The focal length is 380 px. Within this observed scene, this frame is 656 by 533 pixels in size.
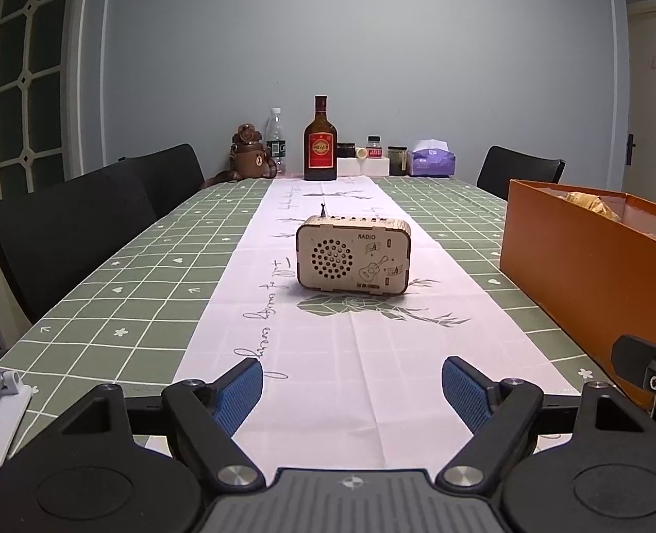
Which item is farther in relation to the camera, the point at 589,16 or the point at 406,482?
the point at 589,16

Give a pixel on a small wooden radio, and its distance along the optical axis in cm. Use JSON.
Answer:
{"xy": [353, 258], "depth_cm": 38.1}

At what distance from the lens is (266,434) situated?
8.40 inches

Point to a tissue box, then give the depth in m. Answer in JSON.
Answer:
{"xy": [433, 160], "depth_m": 1.184}

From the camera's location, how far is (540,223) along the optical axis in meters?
0.35

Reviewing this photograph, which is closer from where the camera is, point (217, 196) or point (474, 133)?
point (217, 196)

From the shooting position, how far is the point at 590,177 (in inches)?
52.05

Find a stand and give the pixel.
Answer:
(3, 419)

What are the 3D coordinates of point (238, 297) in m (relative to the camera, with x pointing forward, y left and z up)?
(0.388, 0.092, -0.032)

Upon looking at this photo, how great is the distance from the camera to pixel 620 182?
4.327 ft

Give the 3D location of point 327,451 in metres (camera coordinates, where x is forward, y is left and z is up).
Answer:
(0.201, 0.001, -0.105)

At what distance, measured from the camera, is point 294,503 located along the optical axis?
5.3cm

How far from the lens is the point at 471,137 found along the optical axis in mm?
1250

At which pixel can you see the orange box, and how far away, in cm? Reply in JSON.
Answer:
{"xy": [608, 278], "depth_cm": 24.8}

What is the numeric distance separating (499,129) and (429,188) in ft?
1.67

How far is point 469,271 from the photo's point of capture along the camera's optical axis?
0.46m

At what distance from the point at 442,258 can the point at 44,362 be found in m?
0.47

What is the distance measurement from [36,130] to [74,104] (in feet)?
1.13

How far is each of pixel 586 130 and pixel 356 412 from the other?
1592 mm

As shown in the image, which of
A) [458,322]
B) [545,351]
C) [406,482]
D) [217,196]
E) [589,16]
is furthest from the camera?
[589,16]

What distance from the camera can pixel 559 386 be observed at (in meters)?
0.24
